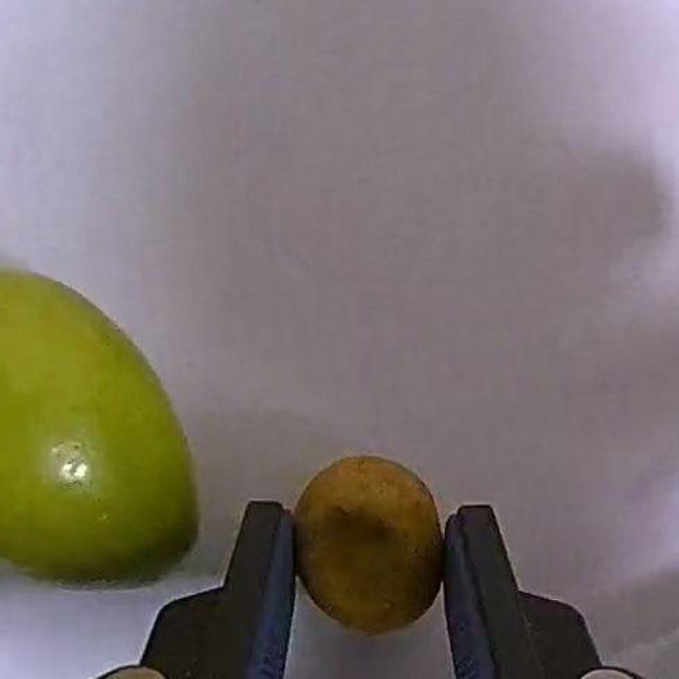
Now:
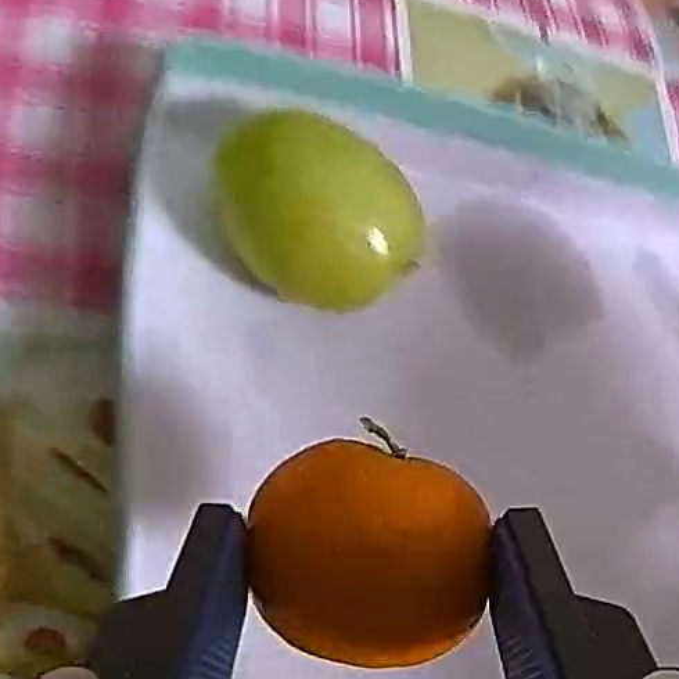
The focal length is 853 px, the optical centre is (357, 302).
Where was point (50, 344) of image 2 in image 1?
out of view
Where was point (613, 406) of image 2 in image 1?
out of view
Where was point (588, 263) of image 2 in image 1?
out of view
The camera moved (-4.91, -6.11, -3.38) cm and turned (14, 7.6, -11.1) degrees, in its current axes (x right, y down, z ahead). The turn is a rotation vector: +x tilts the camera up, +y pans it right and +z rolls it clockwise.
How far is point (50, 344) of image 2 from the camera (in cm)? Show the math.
In image 1: out of view, so can't triangulate
Depth ≈ 17.3 cm
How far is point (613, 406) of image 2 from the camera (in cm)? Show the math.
In image 1: out of view, so can't triangulate
Depth ≈ 23.7 cm
